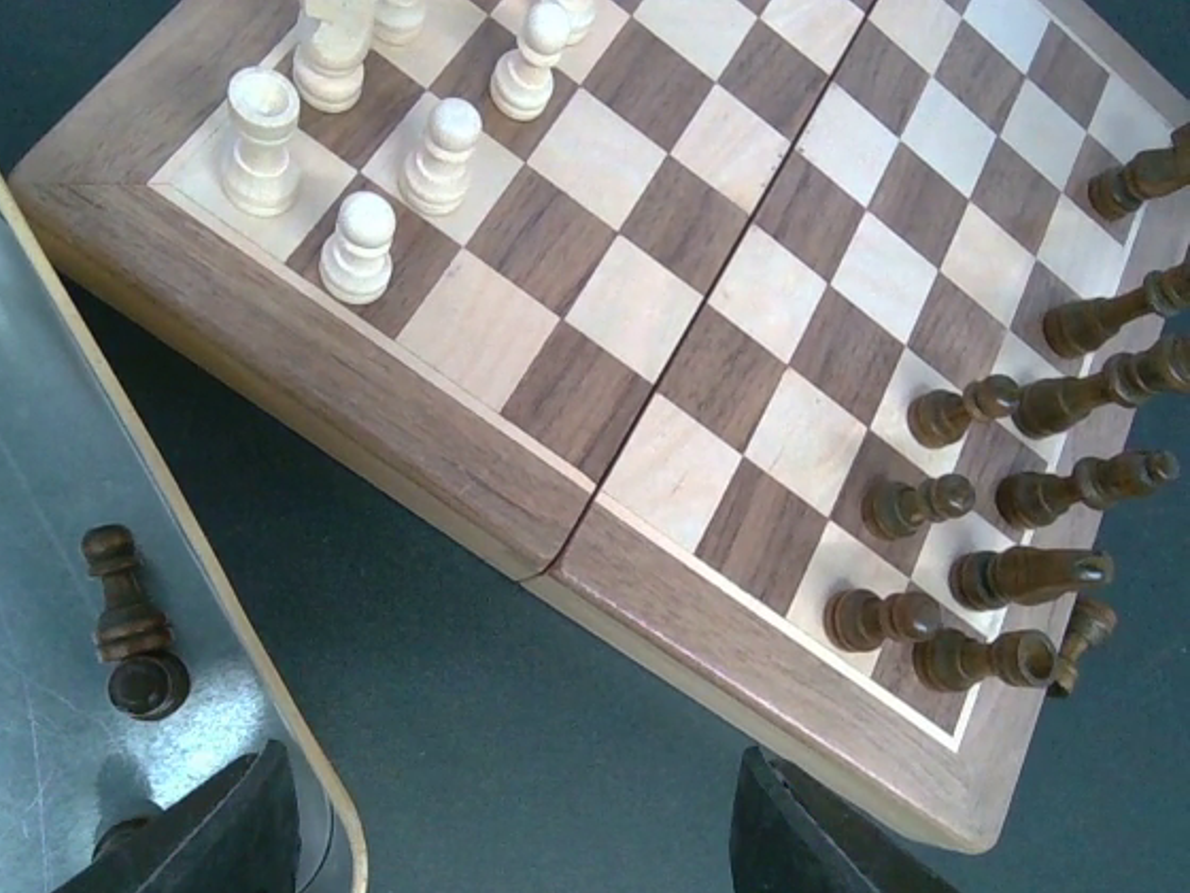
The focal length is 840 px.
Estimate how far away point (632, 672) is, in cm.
22.1
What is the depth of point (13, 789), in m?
0.172
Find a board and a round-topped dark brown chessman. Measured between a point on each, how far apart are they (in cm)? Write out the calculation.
Board: pixel (634, 371), depth ≈ 20.9 cm
Round-topped dark brown chessman: pixel (865, 619), depth ≈ 20.4 cm
Gap across the image ≈ 8.3 cm
Depth gap = 20.9 - 20.4 = 0.5 cm
Straight-line distance = √(gap across the image² + depth gap²) = √(8.3² + 0.5²) = 8.3 cm
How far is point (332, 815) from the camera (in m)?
0.145
